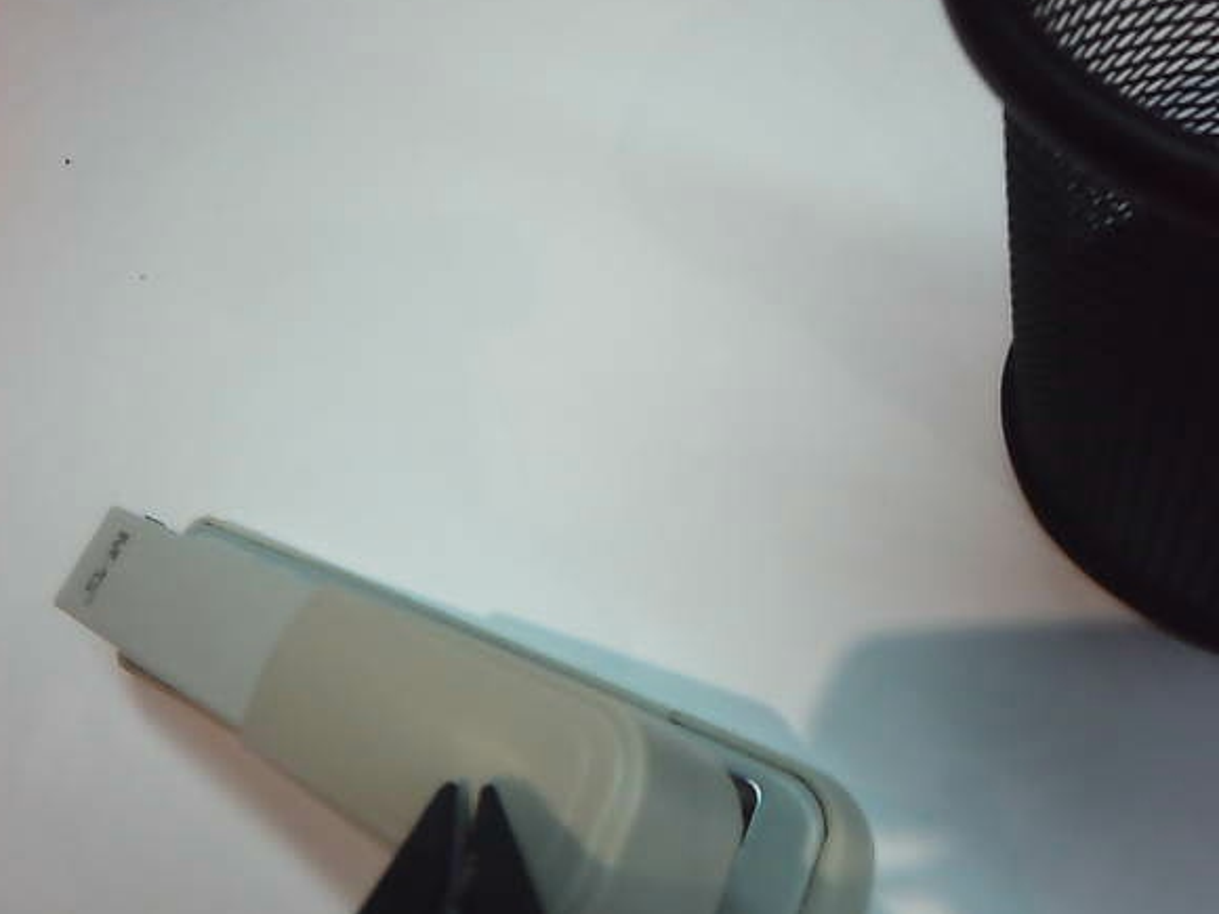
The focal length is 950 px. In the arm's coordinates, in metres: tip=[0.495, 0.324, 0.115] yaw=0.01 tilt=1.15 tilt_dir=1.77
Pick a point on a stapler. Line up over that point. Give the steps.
Stapler: pixel (633, 822)
Going straight down, the gripper lands at: (537, 837)
Offset right in the image ≈ 0.011 m
Offset up in the image ≈ 0.001 m
Image right, in the arm's axes = (cos(yaw), sin(yaw)) = (cos(0.01), sin(0.01)) = (1.000, 0.010)
Image up, in the arm's axes = (-sin(yaw), cos(yaw)) = (-0.010, 1.000)
Move = offset right × image right + offset up × image up = 0.011 × (1.000, 0.010) + 0.001 × (-0.010, 1.000) = (0.011, 0.001) m
New position = tip + move = (0.495, 0.324) + (0.011, 0.001) = (0.506, 0.325) m
Distance to move = √(0.011² + 0.001²) = 0.011 m
Lined up before moving (within 0.02 m)? 0.011 < 0.02, so yes
